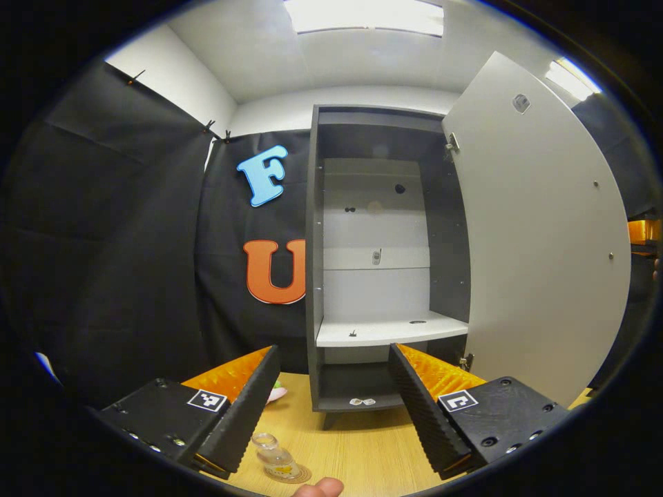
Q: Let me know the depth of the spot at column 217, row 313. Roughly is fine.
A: 88 cm.
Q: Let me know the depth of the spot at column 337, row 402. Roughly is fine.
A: 41 cm.
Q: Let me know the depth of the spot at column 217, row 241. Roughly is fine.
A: 90 cm.
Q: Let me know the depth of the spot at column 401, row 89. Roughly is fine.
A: 134 cm.
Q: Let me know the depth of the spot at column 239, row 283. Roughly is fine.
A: 90 cm.
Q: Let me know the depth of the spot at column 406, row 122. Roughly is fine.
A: 47 cm.
